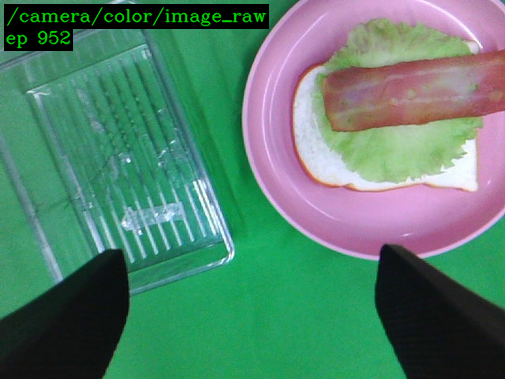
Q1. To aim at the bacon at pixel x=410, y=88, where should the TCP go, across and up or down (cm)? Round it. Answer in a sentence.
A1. Aiming the tool tip at the bacon at pixel x=410, y=88 without moving forward requires 11 cm to the right and 3 cm up.

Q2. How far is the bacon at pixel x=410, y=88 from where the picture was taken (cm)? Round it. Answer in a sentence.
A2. From the lens, the bacon at pixel x=410, y=88 is about 27 cm away.

